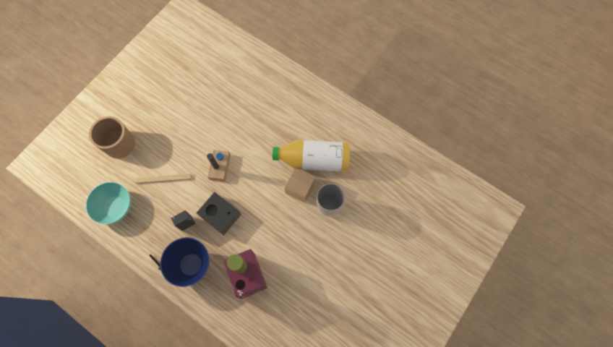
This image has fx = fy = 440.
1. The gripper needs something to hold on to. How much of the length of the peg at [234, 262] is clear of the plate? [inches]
about 2 inches
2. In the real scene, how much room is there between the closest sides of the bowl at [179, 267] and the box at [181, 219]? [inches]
about 1 inch
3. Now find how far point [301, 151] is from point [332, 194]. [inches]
about 5 inches
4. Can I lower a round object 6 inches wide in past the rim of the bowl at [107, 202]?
no
